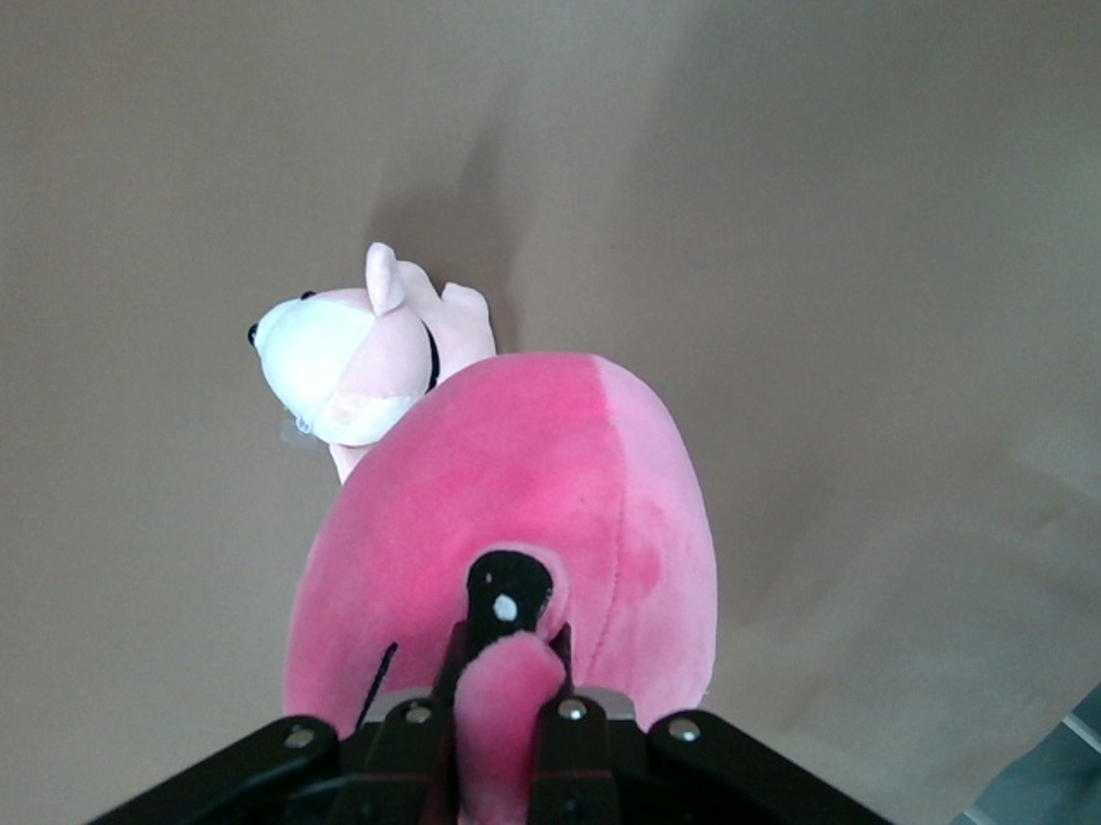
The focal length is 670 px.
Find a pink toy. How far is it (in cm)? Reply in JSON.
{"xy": [547, 456], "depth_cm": 19.4}
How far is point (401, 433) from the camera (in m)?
0.21
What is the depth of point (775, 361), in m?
0.56
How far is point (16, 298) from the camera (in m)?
0.57
